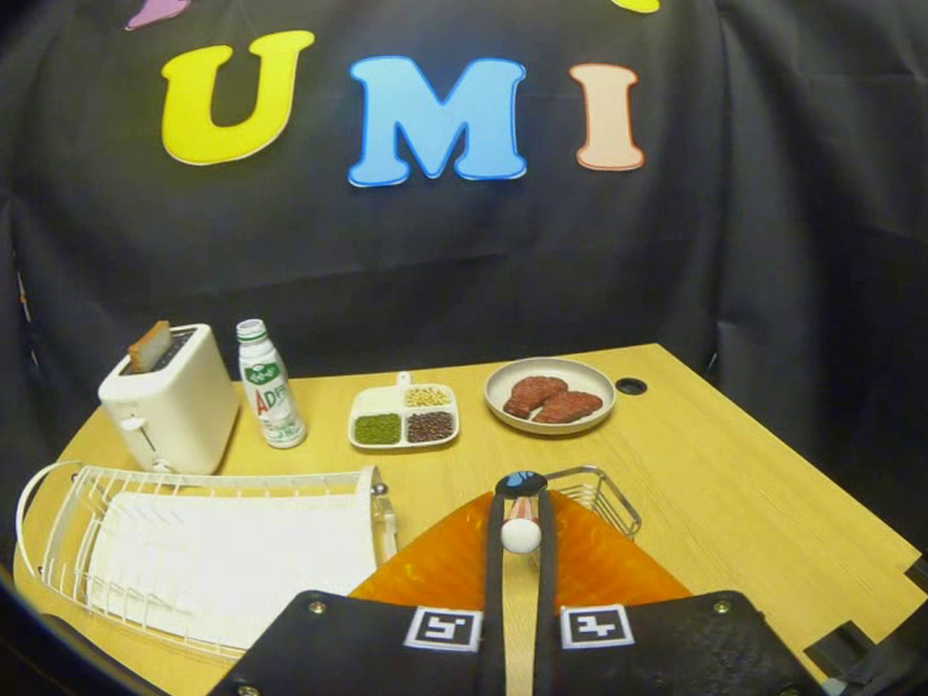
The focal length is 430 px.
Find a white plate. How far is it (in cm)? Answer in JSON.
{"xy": [584, 379], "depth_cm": 65.4}
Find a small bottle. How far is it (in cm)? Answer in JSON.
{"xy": [271, 399], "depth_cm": 45.6}
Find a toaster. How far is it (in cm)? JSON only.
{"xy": [167, 395], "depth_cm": 33.8}
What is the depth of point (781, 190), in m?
0.828
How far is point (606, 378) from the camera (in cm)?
63.1
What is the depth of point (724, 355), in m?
0.999
